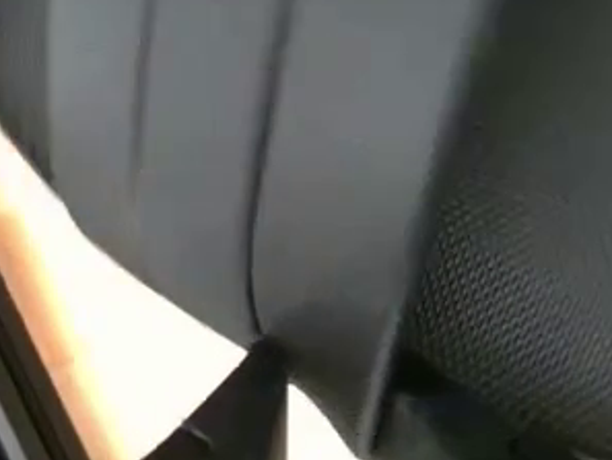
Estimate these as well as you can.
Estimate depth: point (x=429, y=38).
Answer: 3.0 in
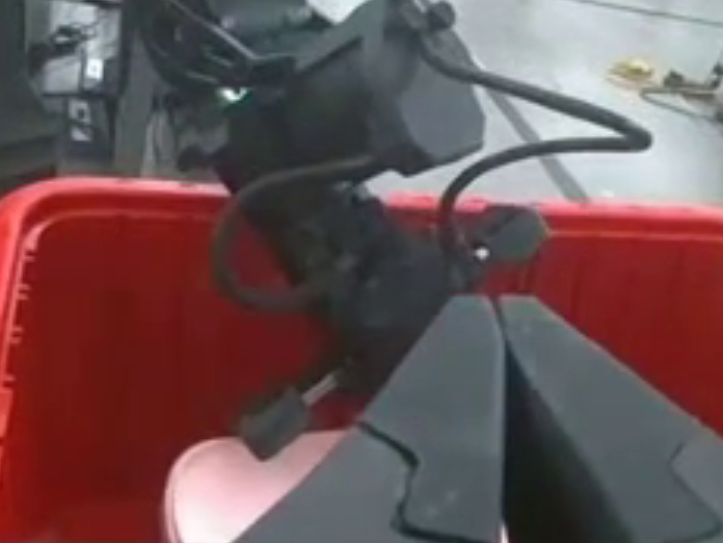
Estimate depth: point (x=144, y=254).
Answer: 21.6 in
